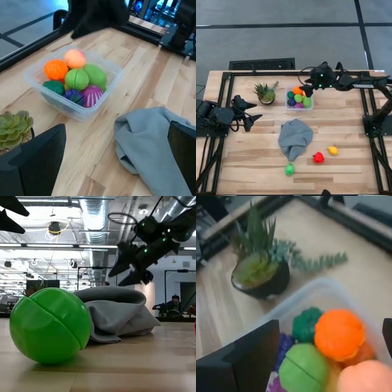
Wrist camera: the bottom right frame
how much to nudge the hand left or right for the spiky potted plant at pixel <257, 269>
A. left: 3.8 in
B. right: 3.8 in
A

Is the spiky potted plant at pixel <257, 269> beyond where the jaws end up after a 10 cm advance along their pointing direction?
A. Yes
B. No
A

